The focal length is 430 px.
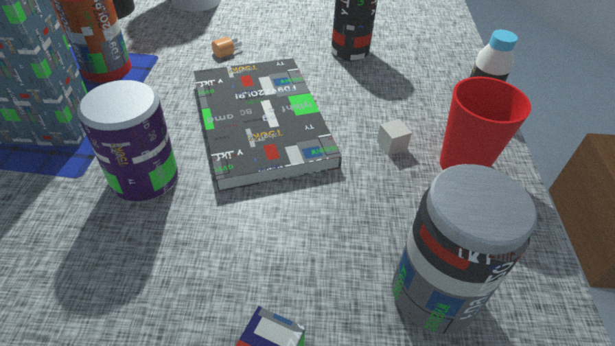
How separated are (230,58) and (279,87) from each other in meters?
0.13

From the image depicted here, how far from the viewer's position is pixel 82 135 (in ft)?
1.71

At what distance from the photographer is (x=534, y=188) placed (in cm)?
50.0

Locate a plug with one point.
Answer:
(224, 46)

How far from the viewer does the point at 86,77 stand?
605 mm

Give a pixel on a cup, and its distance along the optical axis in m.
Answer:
(477, 131), 0.438 m

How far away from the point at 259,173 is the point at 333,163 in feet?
0.29

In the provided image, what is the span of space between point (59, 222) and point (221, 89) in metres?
0.25

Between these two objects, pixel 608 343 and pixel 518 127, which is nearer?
pixel 608 343

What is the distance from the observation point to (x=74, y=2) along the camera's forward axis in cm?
52.1

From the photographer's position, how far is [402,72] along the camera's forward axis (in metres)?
0.65

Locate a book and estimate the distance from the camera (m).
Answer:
(263, 124), 0.527 m

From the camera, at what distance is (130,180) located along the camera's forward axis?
43.3cm

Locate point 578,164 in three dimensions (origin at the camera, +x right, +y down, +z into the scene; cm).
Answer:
(94.6, -3.0, 150.1)

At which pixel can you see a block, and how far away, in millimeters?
(394, 136), 510 millimeters

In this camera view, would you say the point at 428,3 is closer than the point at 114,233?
No

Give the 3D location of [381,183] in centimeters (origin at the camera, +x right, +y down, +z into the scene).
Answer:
(8.6, 1.2, 49.6)

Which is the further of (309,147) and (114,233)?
(309,147)

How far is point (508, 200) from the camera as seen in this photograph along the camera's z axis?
0.987 ft

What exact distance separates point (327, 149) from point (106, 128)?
9.22 inches

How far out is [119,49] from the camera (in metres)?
0.59
